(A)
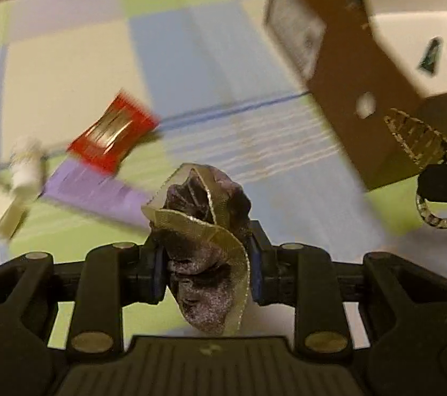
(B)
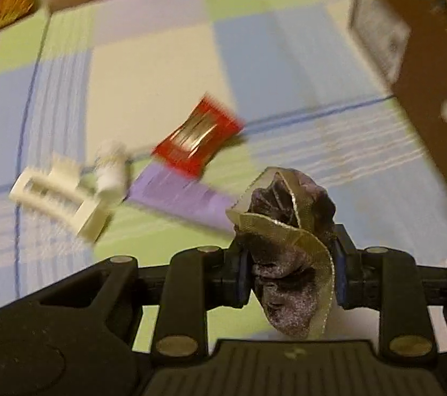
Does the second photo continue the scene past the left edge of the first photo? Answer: Yes.
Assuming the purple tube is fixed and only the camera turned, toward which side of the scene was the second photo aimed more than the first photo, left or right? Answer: Left.
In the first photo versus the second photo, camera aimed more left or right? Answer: Right.
